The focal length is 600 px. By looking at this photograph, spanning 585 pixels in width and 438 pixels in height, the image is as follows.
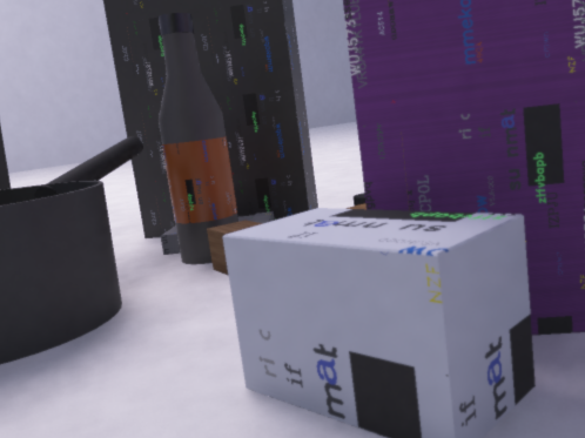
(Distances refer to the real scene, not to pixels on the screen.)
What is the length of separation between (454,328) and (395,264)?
3.0 centimetres

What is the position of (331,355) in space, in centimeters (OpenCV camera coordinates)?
(1.6, 5.6, 24.5)

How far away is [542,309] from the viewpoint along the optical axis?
299 millimetres

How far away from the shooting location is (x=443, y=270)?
7.80 inches

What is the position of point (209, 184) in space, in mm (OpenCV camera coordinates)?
(-76, -32, 564)

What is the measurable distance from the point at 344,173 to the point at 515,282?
3.218 feet

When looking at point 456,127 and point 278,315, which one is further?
point 456,127

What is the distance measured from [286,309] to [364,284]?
50 millimetres

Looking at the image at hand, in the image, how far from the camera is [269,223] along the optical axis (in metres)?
0.296

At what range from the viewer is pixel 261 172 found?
702 millimetres

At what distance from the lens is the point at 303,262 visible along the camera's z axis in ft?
0.804

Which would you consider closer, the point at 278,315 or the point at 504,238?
the point at 504,238

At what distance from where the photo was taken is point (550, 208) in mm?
289

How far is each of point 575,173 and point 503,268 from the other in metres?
0.090

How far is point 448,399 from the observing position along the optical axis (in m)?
0.205

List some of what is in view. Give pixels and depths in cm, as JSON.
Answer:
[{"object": "box", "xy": [236, 75], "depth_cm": 68.6}, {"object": "bottle", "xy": [193, 143], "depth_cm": 55.5}]

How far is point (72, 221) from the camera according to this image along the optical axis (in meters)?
0.408
